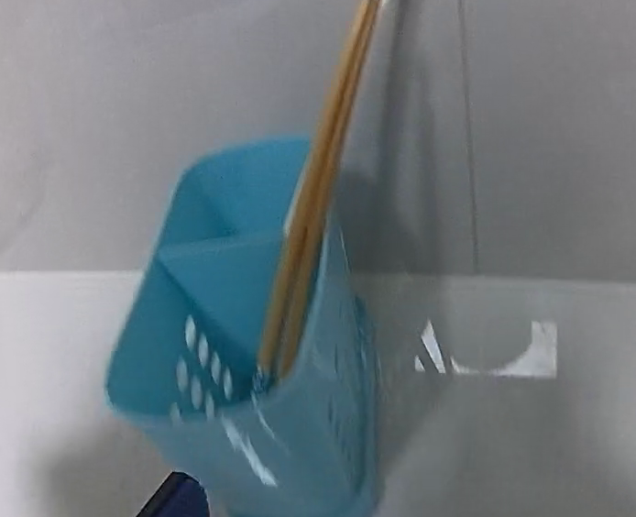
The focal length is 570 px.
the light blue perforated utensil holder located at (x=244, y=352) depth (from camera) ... 29 cm
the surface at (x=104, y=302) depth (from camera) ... 44 cm
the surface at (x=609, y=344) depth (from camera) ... 30 cm
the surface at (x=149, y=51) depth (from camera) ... 30 cm
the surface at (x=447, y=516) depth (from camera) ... 25 cm
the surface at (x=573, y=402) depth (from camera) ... 28 cm
